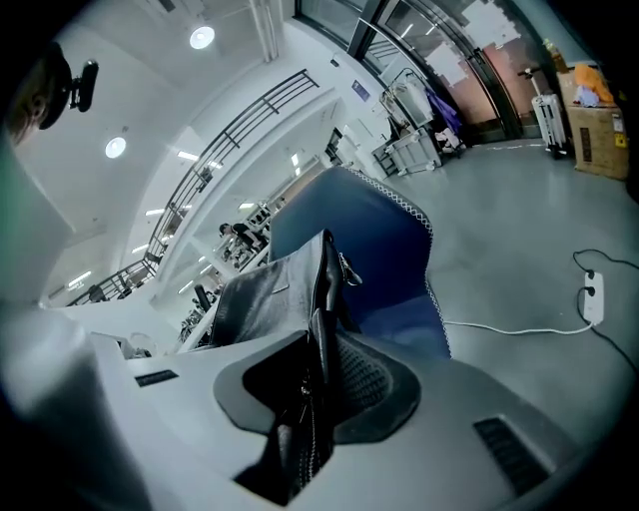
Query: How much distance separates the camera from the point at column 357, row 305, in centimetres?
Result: 42.0 centimetres.
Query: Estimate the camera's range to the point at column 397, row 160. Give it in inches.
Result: 94.3 inches.
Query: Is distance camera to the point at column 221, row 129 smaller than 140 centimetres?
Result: No.
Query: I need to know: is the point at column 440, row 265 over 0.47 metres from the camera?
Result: Yes.
